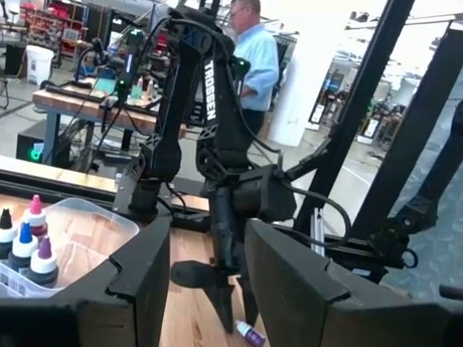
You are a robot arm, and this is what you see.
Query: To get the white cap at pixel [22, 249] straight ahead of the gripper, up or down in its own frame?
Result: To aim directly at the white cap at pixel [22, 249], the end effector must shift, in its own frame, down.
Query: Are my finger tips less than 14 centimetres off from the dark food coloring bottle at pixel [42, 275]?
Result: no
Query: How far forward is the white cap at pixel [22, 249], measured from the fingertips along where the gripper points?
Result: 234 millimetres more.
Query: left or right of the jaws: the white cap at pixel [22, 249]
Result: Left, I think.
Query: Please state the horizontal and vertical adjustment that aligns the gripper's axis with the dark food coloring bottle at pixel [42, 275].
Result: The gripper should go 170 millimetres left and 170 millimetres down.
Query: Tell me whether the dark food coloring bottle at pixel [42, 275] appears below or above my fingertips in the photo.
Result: In the photo, the dark food coloring bottle at pixel [42, 275] is below the fingertips.
